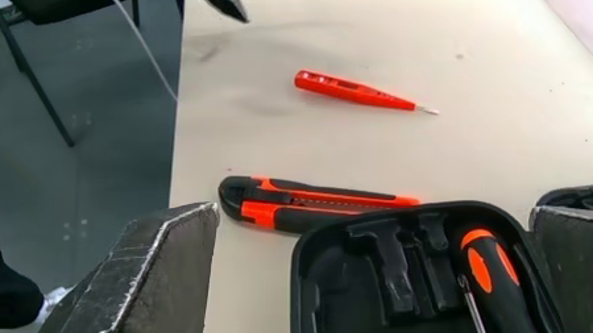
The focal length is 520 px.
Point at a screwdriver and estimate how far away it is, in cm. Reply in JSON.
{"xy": [498, 294], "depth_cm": 28.0}
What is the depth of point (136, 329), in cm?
6.1
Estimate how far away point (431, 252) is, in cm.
30.3
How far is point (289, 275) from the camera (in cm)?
29.7
